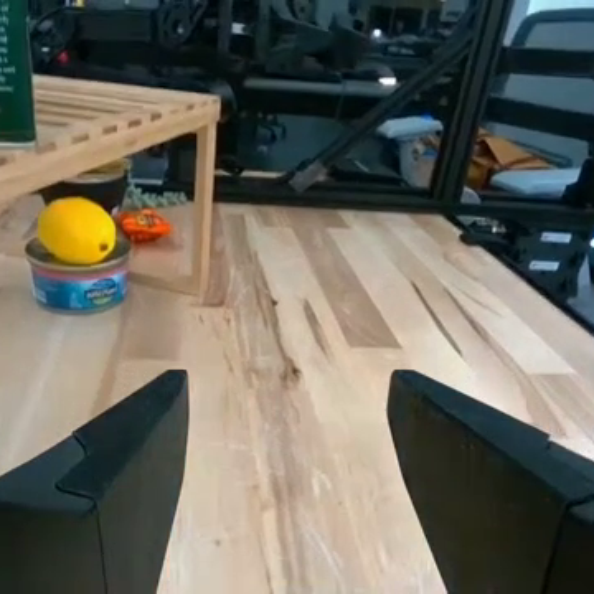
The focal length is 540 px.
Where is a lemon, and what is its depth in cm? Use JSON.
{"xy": [78, 228], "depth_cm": 40.6}
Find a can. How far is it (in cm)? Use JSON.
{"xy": [75, 289], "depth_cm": 42.2}
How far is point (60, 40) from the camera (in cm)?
73.5
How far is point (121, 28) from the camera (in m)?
0.694
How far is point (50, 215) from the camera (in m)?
0.411
